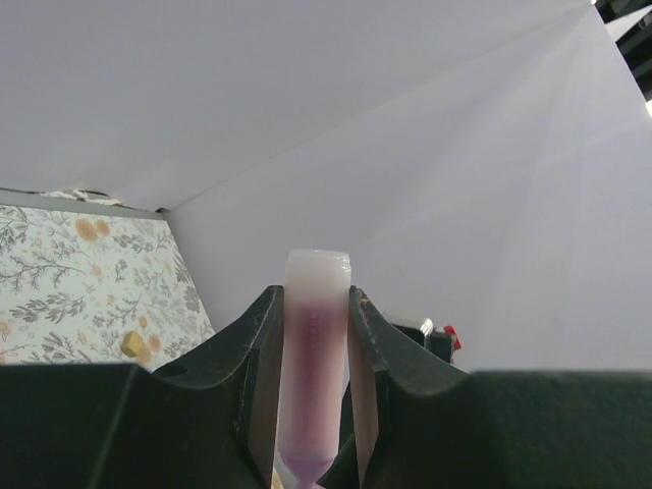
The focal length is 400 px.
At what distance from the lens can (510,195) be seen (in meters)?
0.775

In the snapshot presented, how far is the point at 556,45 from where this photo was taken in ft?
2.491

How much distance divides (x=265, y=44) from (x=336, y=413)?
44.1 cm

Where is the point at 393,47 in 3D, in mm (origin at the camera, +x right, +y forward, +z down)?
(116, 609, -308)

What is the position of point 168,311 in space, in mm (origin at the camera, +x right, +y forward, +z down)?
(-265, 706, 112)

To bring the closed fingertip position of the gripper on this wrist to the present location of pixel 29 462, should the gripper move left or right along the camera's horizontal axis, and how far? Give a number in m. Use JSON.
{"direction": "left", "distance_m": 0.020}

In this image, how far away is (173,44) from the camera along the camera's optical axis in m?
0.397

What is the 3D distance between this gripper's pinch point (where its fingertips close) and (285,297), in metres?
0.011

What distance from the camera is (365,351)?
88 mm

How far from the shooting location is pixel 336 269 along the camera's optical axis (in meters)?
0.143

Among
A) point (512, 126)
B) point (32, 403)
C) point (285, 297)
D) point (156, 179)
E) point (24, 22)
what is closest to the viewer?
point (32, 403)

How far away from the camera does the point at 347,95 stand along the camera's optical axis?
2.339ft

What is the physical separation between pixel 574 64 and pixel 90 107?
83.0 centimetres

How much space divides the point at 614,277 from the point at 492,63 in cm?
47.1

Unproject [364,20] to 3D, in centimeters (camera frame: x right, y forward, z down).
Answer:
(5.9, 50.4, -28.9)

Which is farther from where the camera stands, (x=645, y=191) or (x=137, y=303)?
(x=645, y=191)

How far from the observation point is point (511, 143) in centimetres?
77.5

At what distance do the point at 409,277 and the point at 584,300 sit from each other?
0.328 m

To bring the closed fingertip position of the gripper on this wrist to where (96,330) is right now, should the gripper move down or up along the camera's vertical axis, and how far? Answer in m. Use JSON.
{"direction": "down", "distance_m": 0.092}

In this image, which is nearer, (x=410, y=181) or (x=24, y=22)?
(x=24, y=22)

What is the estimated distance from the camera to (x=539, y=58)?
764mm

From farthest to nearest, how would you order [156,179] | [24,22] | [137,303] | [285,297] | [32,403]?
[156,179]
[137,303]
[24,22]
[285,297]
[32,403]

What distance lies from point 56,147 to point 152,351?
32.0 cm

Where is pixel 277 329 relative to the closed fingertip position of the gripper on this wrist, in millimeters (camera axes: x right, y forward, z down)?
(-10, -34, 5)

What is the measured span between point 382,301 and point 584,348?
38.8cm

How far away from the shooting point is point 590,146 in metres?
0.748

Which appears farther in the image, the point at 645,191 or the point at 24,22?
the point at 645,191
